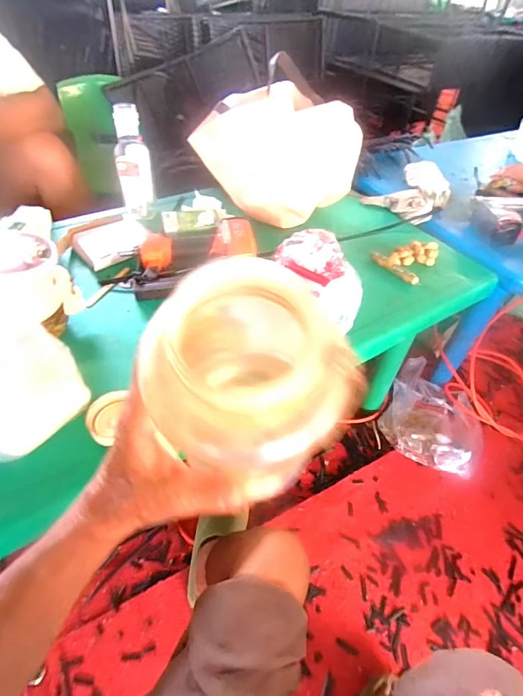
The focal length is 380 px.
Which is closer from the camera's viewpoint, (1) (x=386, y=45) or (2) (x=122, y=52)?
(2) (x=122, y=52)

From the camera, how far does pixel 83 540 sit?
8.45 inches

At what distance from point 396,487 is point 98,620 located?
2.309 feet

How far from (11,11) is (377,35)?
1.584 meters

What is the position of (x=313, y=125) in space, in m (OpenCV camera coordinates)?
(0.108, -0.463, 0.790)

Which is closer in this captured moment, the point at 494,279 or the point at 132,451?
the point at 132,451

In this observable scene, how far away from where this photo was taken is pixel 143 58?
1673 millimetres

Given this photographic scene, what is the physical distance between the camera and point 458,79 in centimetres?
183.3

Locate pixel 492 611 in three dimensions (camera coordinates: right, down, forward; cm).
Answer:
(47.5, 54.2, 78.2)

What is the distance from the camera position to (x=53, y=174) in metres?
1.018

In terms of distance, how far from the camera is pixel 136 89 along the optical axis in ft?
4.507

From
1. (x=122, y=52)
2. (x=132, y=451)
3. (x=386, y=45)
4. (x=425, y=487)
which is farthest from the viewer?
(x=386, y=45)

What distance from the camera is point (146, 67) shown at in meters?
1.702

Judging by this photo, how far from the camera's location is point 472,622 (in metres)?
0.765

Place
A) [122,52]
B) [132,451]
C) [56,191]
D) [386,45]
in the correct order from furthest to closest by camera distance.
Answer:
[386,45], [122,52], [56,191], [132,451]

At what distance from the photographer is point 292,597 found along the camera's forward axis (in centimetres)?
40.2

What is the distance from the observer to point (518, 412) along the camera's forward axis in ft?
3.710

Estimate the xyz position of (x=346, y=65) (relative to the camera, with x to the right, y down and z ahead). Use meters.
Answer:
(0.462, -1.542, 2.078)

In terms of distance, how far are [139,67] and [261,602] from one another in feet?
6.769

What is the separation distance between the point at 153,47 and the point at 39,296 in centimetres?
174.9

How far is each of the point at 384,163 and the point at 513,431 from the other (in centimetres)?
81.3

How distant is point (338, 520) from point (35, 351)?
0.735 metres

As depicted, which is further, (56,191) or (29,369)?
(56,191)
